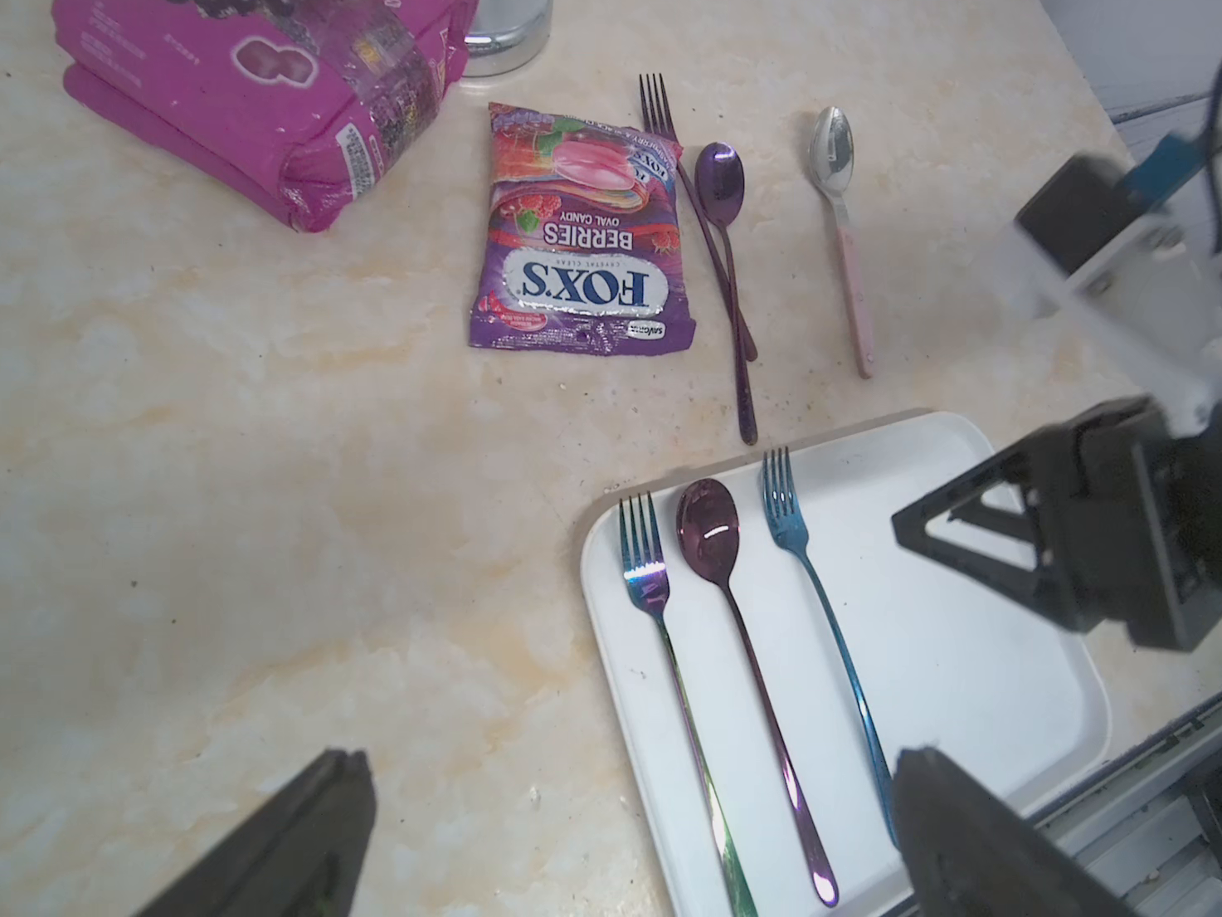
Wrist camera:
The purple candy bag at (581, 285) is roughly 11.3 centimeters across.
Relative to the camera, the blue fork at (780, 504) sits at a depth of 33.0 centimeters.
